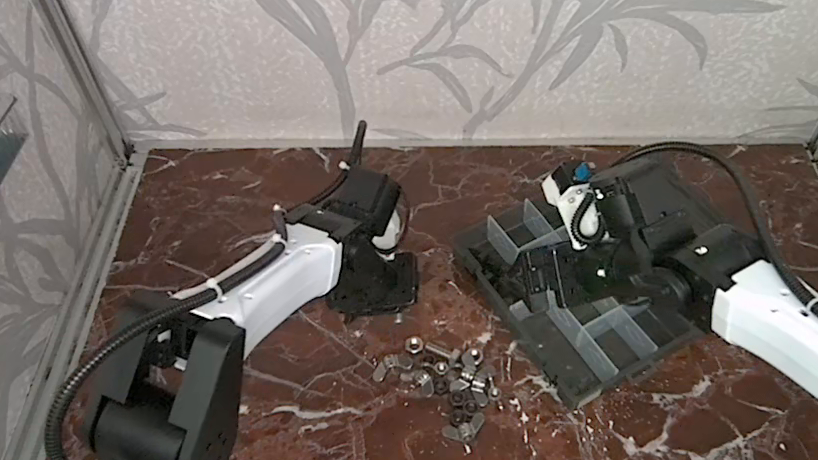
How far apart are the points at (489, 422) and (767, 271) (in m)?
0.455
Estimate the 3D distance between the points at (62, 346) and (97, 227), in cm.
22.5
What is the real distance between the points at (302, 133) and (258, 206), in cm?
17.4
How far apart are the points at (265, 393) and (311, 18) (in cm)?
54.4
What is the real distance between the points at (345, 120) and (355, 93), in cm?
6.4
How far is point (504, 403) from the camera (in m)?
0.933
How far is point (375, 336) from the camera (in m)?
1.009
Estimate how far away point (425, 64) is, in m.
1.163
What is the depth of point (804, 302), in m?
0.545
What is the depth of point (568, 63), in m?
1.167
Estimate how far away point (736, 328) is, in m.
0.576
